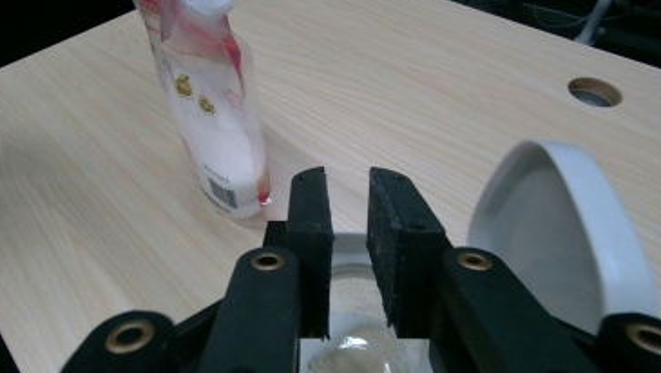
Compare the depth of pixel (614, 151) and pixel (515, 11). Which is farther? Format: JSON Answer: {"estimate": "pixel (515, 11)"}
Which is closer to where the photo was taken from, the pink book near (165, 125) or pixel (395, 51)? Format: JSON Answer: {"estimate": null}
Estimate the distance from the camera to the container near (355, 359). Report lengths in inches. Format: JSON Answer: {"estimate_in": 9.7}
